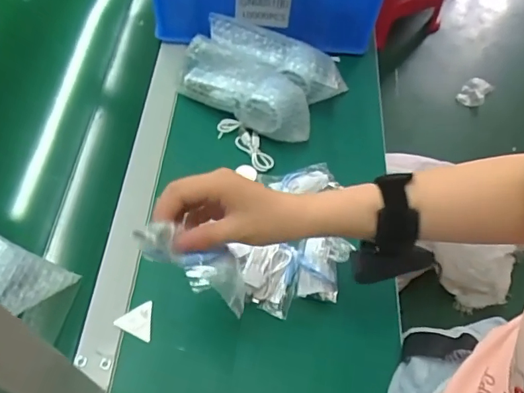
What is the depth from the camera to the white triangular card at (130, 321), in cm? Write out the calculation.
Edges: (148, 300), (148, 342)
Real size parallel to the image plane ≈ 4.5 cm
Apparent size = 342 - 300 = 42 px
Focal length ≈ 470 px
Depth = focal length * real size / apparent size = 470 * 4.5 / 42 = 50.4 cm
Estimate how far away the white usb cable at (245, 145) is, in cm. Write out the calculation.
Edges: (219, 121), (273, 166)
Real size parallel to the image plane ≈ 9.4 cm
Apparent size = sqrt((273 - 219)^2 + (166 - 121)^2) = 70 px
Depth = focal length * real size / apparent size = 470 * 9.4 / 70 = 63.1 cm
